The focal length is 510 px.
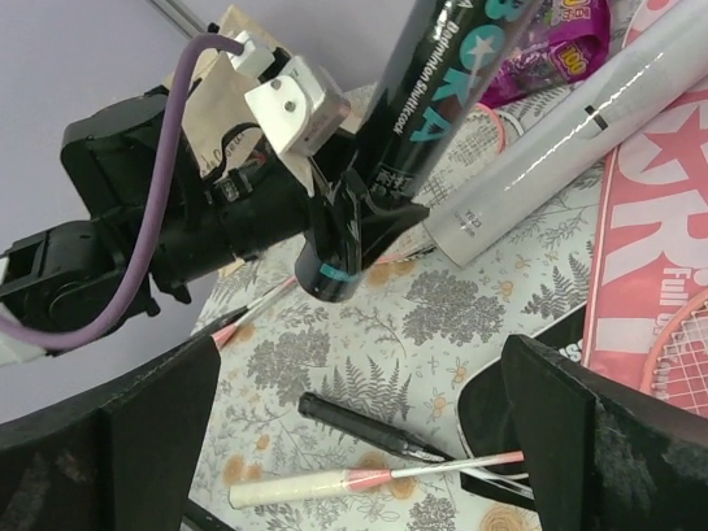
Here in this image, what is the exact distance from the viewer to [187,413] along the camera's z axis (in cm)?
12.5

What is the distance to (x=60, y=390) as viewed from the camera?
2.517 ft

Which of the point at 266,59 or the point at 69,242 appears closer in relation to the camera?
the point at 266,59

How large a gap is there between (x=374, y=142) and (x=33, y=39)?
0.659 meters

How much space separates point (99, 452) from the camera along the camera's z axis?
0.277 feet

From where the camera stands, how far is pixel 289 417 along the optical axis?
1.988 ft

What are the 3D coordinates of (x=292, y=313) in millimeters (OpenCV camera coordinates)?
(-84, 67, 703)

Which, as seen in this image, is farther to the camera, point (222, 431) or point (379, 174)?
point (222, 431)

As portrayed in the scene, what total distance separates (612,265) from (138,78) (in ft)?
2.556

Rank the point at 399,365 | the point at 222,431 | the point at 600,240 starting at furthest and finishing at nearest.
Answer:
the point at 222,431 > the point at 399,365 > the point at 600,240

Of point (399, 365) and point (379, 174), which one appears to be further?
point (399, 365)

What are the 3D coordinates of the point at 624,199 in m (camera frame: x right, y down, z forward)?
(0.239, -0.059, 0.446)

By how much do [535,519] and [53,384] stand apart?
706 mm

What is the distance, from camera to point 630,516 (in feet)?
0.254

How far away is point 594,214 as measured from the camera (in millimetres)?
476

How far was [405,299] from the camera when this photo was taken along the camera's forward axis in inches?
22.78

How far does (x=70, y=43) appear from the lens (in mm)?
779

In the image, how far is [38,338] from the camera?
30.6cm

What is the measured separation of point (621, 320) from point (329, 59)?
0.676 metres

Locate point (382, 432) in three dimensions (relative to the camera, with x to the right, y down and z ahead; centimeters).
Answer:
(2.7, 15.7, 46.9)

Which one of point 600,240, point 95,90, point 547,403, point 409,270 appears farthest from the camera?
point 95,90

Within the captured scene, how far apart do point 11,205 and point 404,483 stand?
66.0 centimetres

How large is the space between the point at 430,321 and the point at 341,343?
0.414 feet
